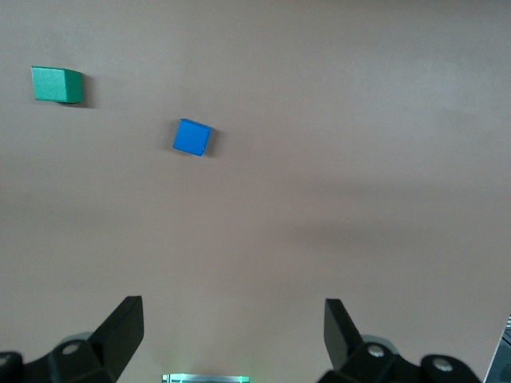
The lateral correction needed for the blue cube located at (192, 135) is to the left.
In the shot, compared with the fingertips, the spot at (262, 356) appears lower.
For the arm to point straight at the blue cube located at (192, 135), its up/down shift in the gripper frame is 11 cm up.
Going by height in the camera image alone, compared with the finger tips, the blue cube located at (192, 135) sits higher.
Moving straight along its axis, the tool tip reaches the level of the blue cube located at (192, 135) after 36 cm.
